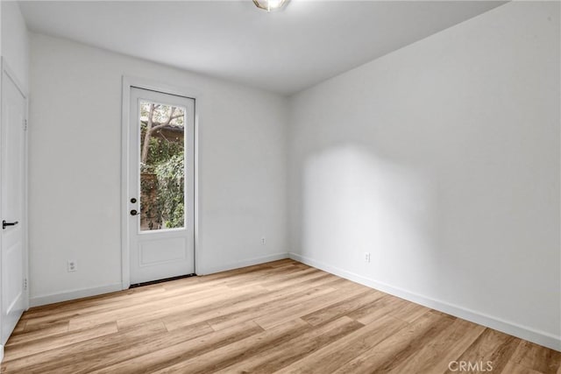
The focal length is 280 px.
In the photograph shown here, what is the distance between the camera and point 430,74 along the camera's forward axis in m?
2.93

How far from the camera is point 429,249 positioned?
293 cm

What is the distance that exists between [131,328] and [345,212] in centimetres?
275

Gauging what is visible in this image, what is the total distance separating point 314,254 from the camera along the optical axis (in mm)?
4367

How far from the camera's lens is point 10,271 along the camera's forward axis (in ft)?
7.55

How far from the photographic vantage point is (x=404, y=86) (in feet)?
10.4

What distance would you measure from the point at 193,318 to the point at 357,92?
327 centimetres

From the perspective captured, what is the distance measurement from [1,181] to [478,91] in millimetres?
3959

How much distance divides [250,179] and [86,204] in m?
2.16

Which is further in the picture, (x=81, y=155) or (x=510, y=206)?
(x=81, y=155)

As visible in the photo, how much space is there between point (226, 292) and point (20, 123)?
2625 millimetres

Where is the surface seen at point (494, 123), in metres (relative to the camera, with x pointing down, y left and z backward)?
(-0.56, -1.89, -2.47)

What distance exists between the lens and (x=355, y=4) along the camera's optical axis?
96.2 inches

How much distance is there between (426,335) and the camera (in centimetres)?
236

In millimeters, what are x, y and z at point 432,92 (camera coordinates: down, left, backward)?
(-981, -1576, -2914)

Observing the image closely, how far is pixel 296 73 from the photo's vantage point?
3891 millimetres

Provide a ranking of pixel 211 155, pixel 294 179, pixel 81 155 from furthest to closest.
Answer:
pixel 294 179 → pixel 211 155 → pixel 81 155

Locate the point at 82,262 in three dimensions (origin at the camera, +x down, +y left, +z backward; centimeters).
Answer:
(83, 218, -310)

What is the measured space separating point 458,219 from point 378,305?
1.19 metres

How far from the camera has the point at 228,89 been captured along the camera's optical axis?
4211 mm

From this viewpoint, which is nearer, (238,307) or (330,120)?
(238,307)

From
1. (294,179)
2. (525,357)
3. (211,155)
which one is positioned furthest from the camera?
(294,179)
